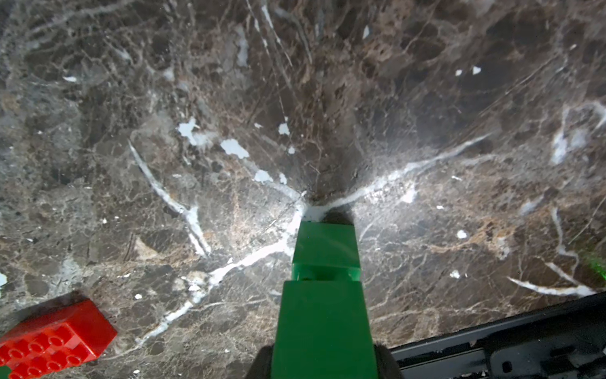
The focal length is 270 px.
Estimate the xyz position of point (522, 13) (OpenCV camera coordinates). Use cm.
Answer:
(9.6, -7.1, 11.3)

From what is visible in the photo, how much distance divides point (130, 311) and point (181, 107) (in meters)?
0.14

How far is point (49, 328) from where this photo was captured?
17.9 cm

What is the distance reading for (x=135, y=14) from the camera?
5.10 inches

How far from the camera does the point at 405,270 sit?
163 mm

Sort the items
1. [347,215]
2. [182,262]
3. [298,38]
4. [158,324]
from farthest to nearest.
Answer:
[158,324] → [182,262] → [347,215] → [298,38]

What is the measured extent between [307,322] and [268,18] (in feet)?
0.39

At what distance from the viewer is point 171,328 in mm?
196

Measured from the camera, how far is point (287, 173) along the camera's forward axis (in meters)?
0.15

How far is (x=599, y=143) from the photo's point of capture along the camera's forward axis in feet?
0.42

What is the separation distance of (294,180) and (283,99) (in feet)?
0.13

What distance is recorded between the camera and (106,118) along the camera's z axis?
14.8cm

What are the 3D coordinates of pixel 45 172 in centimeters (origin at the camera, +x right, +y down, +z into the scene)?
(-14.1, -0.9, 16.2)

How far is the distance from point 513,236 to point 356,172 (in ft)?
0.32

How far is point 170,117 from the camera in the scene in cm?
14.4

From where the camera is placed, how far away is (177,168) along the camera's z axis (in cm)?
15.3

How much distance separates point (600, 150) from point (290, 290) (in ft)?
0.55

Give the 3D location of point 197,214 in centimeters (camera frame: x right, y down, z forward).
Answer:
(-6.0, 1.4, 16.2)

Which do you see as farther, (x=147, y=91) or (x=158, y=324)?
(x=158, y=324)

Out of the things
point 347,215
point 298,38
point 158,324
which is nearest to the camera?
point 298,38

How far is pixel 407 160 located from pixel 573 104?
0.265 feet

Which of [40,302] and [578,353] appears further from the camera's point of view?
[40,302]

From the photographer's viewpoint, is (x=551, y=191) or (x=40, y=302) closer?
(x=551, y=191)
